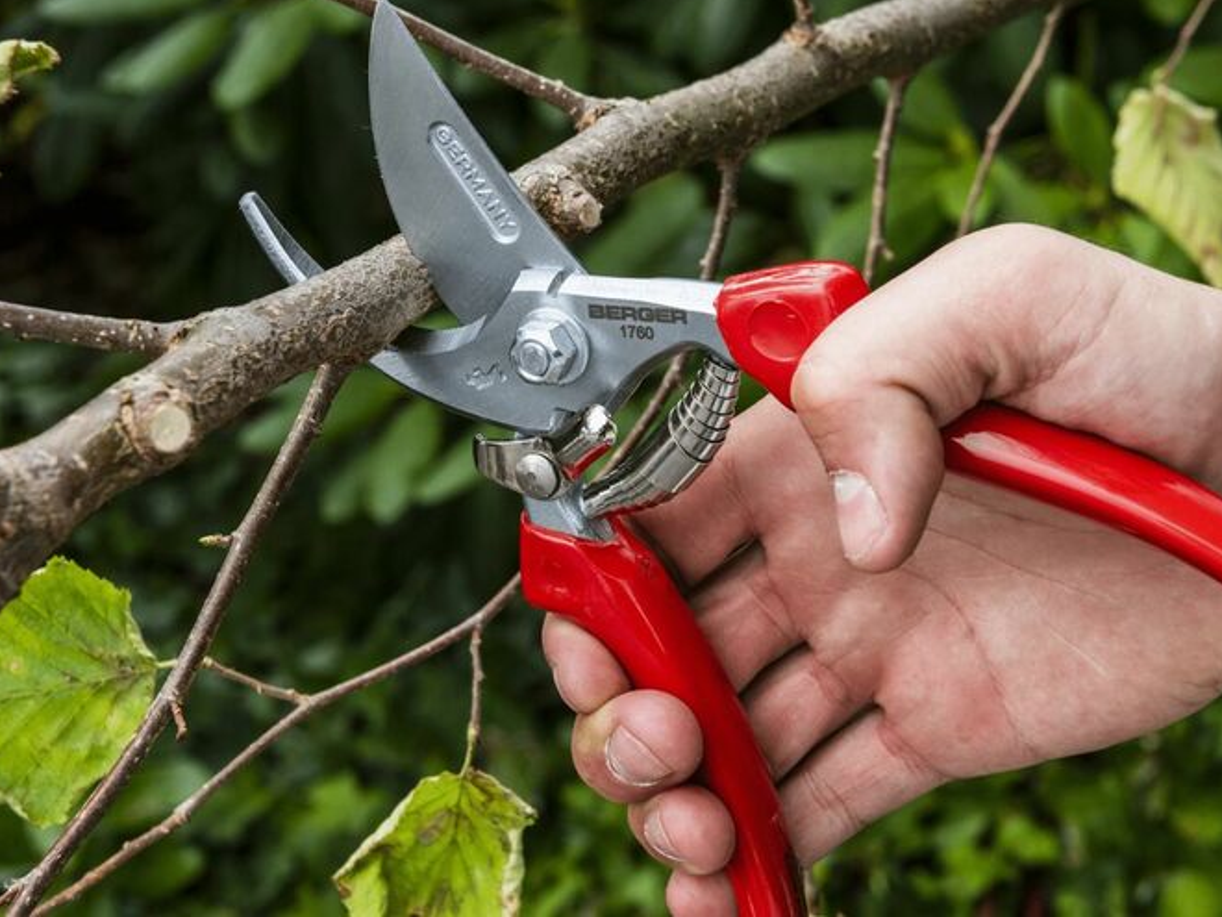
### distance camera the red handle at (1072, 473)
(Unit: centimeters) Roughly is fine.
43

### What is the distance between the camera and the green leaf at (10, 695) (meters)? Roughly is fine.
0.45

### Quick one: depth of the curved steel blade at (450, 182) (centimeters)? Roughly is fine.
46

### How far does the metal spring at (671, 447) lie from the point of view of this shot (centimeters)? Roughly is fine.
47

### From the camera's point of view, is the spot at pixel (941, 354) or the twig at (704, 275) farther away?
twig at (704, 275)

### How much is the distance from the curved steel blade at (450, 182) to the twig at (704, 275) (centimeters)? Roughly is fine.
8

